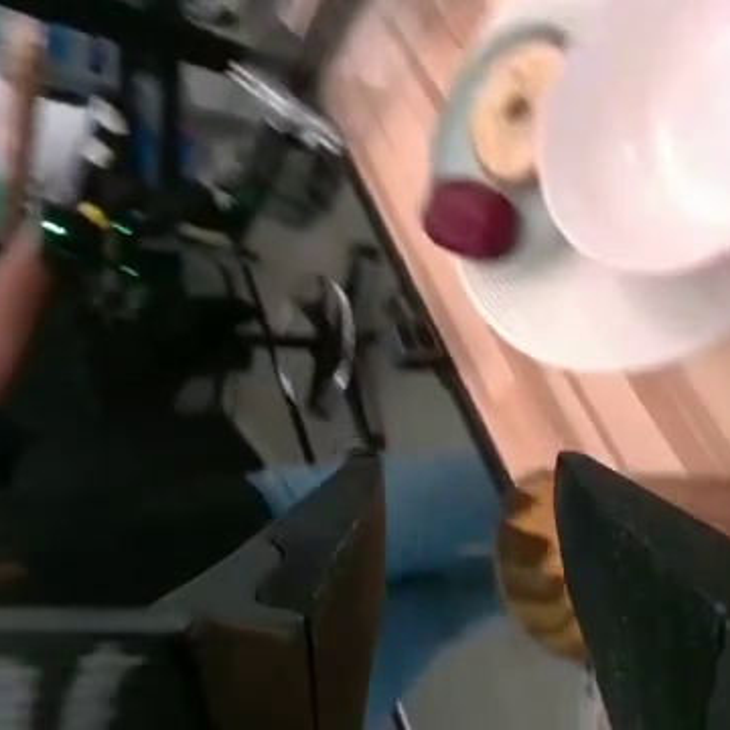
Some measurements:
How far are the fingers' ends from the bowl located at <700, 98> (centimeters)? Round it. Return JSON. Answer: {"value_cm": 40}
